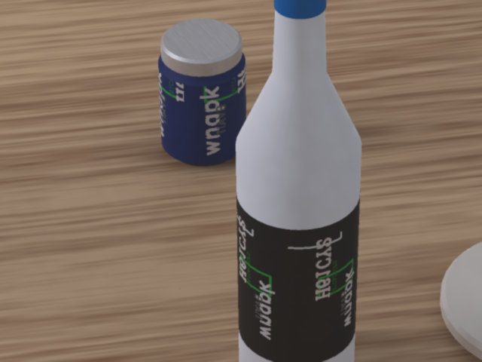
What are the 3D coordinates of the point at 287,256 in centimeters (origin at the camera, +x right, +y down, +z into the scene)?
(2.8, 4.6, 113.7)

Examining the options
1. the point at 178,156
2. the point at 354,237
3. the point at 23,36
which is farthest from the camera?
the point at 23,36

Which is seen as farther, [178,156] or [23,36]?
[23,36]

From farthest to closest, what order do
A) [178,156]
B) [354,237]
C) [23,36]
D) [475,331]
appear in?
1. [23,36]
2. [178,156]
3. [475,331]
4. [354,237]

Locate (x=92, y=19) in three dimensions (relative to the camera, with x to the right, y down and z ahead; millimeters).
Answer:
(-126, -137, 1594)

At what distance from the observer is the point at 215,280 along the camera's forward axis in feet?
4.328

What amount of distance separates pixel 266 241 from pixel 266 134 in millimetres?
72

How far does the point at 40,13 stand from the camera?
160.2cm

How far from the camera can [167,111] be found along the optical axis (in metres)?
1.404

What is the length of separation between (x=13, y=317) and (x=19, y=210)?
0.392ft

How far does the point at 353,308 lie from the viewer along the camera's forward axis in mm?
1194

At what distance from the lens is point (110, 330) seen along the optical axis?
4.195 ft

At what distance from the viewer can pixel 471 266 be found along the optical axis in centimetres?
130.7

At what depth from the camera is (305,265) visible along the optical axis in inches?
44.91

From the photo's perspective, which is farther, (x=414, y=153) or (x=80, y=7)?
(x=80, y=7)

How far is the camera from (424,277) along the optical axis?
1319 mm

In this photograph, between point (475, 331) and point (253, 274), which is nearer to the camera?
point (253, 274)

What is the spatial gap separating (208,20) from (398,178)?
7.32 inches

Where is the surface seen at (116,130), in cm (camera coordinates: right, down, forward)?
(-9.7, -3.9, 146.4)

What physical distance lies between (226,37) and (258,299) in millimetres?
285

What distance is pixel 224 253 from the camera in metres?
1.343

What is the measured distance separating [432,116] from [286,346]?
0.353 m

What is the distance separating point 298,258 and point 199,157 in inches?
11.47
